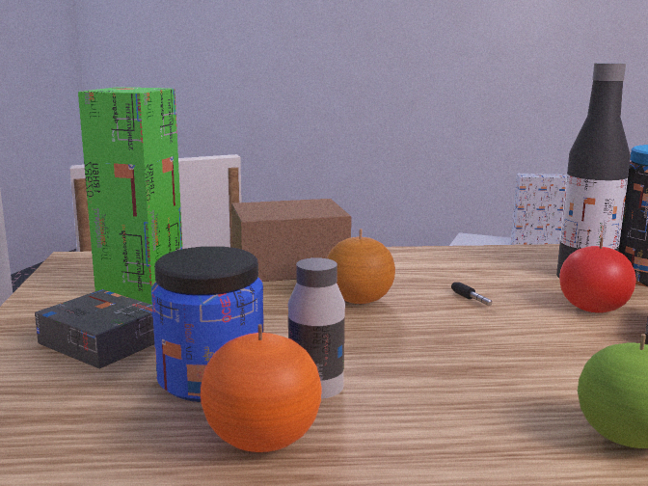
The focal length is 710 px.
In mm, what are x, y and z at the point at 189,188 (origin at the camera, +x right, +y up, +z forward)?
(-339, 137, 1776)

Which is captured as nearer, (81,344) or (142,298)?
(81,344)

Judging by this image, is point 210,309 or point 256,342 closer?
point 256,342

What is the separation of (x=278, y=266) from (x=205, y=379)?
0.339 metres

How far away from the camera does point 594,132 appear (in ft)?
2.442

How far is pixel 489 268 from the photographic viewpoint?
0.832m

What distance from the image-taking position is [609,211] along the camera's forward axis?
0.754 meters

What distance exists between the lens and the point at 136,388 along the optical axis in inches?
21.20

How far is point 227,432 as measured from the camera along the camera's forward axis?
434 millimetres

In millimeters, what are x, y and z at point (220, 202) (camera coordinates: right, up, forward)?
(-268, 103, 1820)

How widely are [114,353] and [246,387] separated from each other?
0.198 meters

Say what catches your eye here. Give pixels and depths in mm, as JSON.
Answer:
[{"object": "bottle", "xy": [319, 320], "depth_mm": 510}, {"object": "box", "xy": [96, 327], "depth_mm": 574}]

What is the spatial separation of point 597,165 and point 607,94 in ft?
0.235

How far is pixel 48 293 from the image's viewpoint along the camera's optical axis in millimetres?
735

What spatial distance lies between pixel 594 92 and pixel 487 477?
18.27 inches

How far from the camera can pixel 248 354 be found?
1.434ft

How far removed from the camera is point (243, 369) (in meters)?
0.430

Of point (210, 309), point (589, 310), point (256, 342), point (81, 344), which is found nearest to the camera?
point (256, 342)
